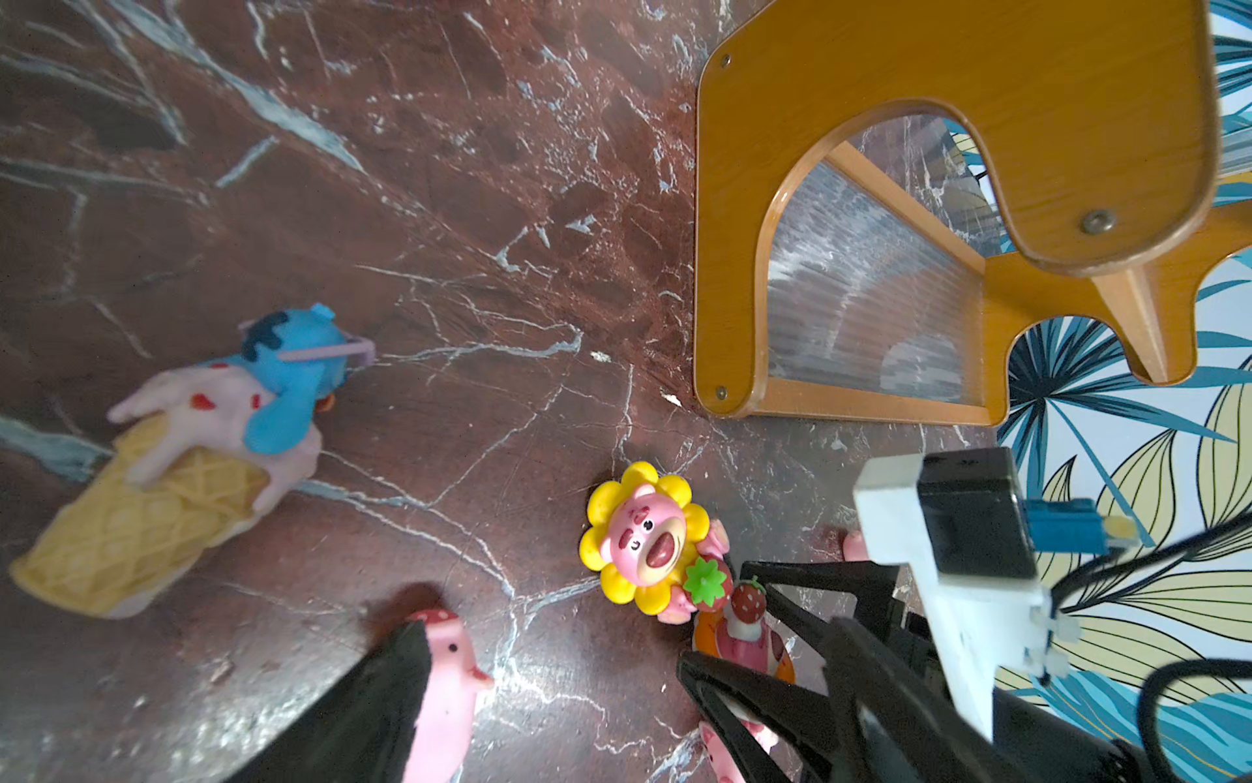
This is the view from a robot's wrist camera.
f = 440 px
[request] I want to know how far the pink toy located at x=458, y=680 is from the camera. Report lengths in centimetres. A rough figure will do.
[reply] 14 cm
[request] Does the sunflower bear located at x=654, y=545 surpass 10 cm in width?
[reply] no
